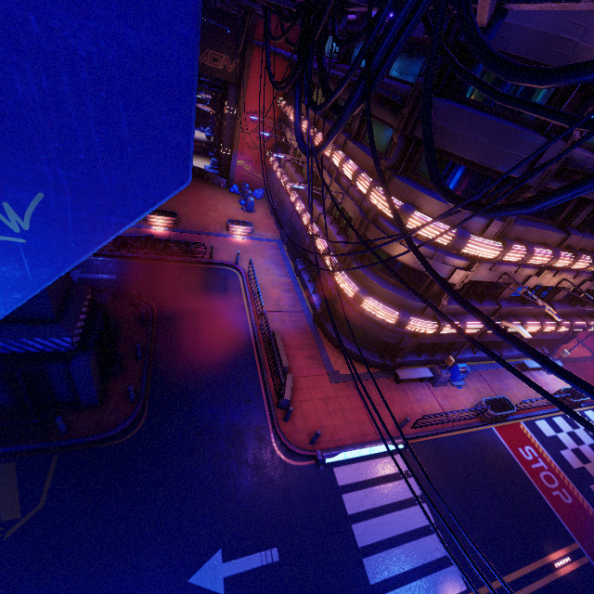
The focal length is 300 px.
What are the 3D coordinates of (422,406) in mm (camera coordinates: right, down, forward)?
(7132, 6185, 16844)

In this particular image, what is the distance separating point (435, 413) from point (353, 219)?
10930 millimetres

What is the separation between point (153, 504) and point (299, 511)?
17.4ft

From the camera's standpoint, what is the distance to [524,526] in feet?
44.1

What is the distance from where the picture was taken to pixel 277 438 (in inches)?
526

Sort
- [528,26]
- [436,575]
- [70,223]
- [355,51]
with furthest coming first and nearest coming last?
[355,51]
[436,575]
[528,26]
[70,223]

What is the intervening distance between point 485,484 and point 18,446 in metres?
19.8

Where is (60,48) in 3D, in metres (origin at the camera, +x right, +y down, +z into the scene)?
(-2.86, -3.01, 3.60)

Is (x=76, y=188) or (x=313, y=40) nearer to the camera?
(x=76, y=188)

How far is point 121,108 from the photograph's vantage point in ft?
13.5

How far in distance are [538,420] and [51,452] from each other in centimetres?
2557

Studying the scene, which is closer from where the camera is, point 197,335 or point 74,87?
point 74,87

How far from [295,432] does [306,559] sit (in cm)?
441

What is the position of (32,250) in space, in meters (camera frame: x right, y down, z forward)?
(-4.53, -0.80, 5.09)

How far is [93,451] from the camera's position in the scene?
11086 millimetres

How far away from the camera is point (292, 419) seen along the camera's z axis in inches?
552

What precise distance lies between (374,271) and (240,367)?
340 inches

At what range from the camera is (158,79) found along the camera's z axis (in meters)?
4.02

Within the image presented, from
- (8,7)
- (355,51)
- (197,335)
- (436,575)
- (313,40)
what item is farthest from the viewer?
(355,51)

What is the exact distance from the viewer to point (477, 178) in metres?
11.7

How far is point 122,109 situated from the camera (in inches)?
163

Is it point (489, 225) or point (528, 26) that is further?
point (489, 225)

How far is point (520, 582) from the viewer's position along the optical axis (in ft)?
38.5
